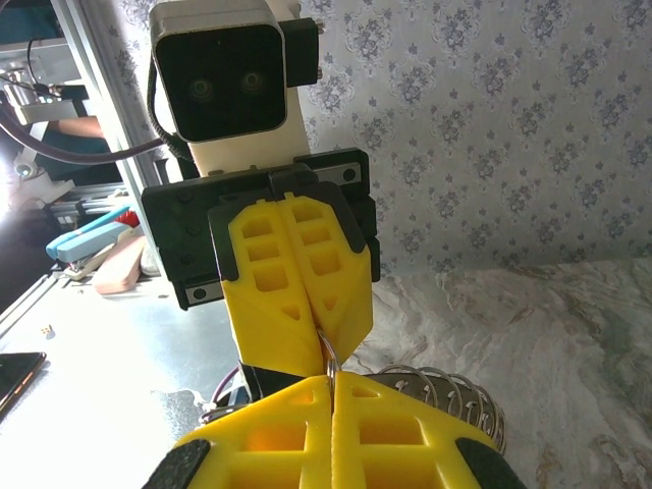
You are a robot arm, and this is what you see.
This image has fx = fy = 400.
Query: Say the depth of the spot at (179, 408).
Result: Roughly 484 millimeters
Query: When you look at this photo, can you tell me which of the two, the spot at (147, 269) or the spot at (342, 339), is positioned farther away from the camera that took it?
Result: The spot at (147, 269)
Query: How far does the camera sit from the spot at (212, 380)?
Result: Roughly 515 millimeters
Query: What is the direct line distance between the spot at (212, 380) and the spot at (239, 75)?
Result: Roughly 459 millimeters
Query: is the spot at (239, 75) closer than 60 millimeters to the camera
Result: No
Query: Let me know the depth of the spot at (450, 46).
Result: Roughly 539 millimeters
